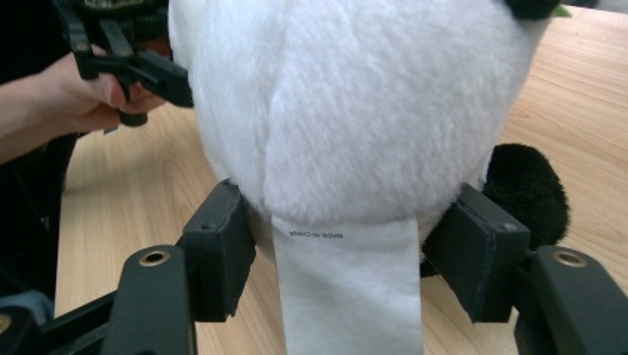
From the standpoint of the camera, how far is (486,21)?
2.42 inches

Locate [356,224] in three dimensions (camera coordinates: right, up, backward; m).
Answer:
(0.010, -0.011, -0.076)

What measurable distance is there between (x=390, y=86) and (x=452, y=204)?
36mm

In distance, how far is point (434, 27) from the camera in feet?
0.199

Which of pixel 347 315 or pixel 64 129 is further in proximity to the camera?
pixel 64 129

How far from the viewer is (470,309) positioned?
75 mm

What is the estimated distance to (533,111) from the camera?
0.882 feet

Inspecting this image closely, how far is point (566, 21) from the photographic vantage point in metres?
0.343

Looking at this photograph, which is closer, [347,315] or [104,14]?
[347,315]

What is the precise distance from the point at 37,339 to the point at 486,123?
0.327 feet

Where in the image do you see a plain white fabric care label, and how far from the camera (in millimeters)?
(344, 284), 80 millimeters

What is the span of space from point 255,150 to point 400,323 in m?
0.055

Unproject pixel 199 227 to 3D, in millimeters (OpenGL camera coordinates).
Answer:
(-25, -11, -71)

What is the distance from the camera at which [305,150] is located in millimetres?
72

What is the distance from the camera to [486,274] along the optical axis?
0.070 metres

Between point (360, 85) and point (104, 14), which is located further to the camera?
point (104, 14)

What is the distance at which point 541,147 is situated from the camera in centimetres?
24.3

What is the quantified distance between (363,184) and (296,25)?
36 millimetres
